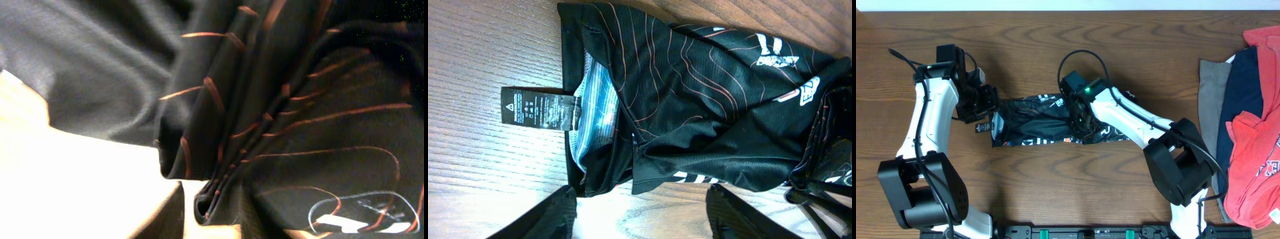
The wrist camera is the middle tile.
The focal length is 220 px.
Q1. Is the tool tip left of the black care label at (x=537, y=108)?
A1. No.

Q2. From the hand camera, give the black care label at (x=537, y=108)'s vertical offset from the gripper centerline. Answer in cm.
A2. Up: 0.6 centimetres.

Q3. Distance the end effector must still advance to come level with the black care label at (x=537, y=108) in cm?
A3. 8.5 centimetres.

